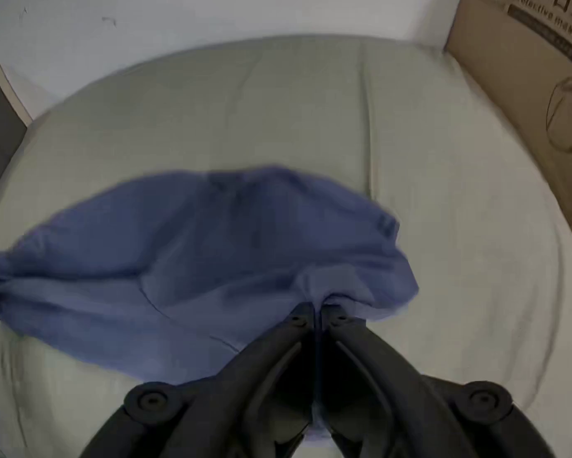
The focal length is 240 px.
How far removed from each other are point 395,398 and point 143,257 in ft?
0.74

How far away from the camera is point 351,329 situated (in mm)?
83

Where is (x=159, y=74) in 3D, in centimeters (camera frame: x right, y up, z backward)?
(-27.5, 30.9, -37.7)

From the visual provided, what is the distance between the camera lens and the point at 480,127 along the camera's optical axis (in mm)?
256

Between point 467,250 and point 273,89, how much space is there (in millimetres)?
326

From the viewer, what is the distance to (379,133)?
0.830ft

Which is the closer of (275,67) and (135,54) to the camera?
(275,67)

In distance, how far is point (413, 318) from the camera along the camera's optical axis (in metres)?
0.17

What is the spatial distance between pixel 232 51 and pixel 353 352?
1.739 ft

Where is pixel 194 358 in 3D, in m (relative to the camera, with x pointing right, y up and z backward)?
(-0.077, -0.106, -0.167)

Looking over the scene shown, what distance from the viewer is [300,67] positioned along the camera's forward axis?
334 millimetres

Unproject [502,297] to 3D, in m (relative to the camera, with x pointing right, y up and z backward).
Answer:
(0.207, -0.074, -0.157)

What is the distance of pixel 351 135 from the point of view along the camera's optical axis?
0.25 m

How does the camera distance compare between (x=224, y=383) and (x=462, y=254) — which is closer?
(x=224, y=383)

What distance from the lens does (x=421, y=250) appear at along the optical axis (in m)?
0.19

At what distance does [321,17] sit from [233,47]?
224 mm

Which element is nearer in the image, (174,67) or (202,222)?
(202,222)

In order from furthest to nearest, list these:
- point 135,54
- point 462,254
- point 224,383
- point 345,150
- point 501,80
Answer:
point 135,54 → point 501,80 → point 345,150 → point 462,254 → point 224,383

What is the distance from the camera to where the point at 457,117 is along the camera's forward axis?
0.872 ft

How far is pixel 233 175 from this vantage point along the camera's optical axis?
233 millimetres

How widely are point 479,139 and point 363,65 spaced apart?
237 millimetres

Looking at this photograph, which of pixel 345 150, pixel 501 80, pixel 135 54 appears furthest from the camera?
pixel 135 54

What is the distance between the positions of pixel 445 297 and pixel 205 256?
0.21 metres
